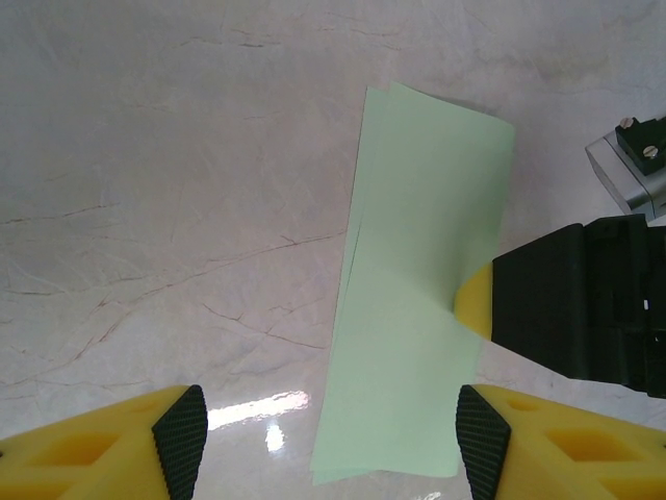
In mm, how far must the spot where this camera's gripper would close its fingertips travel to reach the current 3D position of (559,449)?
46

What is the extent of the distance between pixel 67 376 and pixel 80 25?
0.11 m

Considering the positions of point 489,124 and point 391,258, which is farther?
point 489,124

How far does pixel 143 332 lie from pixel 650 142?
0.764ft

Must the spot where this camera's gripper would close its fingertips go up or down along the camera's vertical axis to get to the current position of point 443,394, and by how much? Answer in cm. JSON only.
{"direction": "down", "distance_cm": 4.8}

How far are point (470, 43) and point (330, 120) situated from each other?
0.346 ft

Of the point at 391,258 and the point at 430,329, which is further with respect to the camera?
the point at 430,329

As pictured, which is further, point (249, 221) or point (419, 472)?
point (419, 472)

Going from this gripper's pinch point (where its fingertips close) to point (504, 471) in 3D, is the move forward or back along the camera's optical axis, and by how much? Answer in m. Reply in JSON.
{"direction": "back", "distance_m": 0.022}

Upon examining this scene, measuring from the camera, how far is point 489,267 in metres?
0.18

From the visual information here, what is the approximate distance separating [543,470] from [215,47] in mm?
159

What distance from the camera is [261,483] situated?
17.8cm

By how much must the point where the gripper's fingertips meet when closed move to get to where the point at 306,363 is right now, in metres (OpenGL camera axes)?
(-0.010, -0.015, -0.092)

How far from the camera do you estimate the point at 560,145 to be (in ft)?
0.92

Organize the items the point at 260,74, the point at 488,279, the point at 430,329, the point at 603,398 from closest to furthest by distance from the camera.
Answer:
the point at 260,74, the point at 488,279, the point at 430,329, the point at 603,398

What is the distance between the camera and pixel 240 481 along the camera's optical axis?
172 millimetres

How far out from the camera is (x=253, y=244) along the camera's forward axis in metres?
0.17

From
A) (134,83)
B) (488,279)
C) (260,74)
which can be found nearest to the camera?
(134,83)

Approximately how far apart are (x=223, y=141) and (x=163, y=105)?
0.02 m

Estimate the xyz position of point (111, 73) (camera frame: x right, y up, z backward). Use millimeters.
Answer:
(-71, 59, -133)

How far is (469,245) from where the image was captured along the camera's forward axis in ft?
0.78

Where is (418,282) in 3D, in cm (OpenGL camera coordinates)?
(4.9, -1.7, -21.8)

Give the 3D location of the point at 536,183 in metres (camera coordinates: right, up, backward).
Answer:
(0.139, 0.045, -0.269)

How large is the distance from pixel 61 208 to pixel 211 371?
79mm

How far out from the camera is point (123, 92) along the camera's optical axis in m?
0.14

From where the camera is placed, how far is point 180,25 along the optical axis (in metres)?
0.14

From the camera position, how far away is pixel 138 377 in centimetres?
14.6
